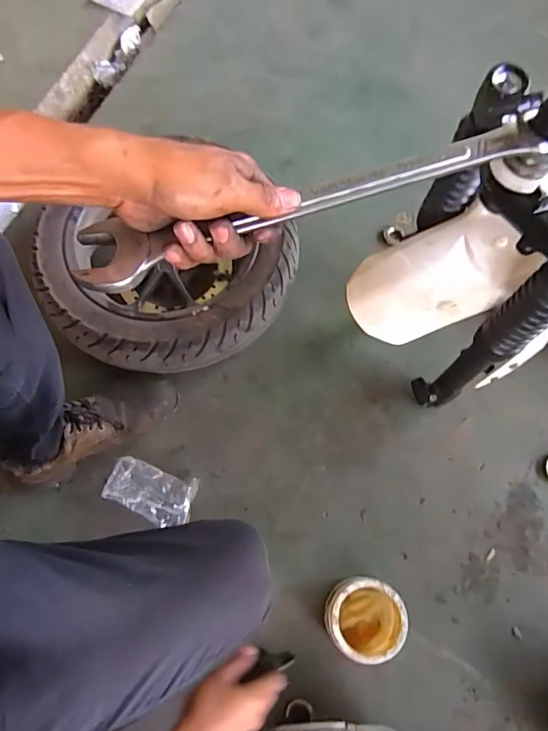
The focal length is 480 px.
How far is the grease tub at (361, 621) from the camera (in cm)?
67.3
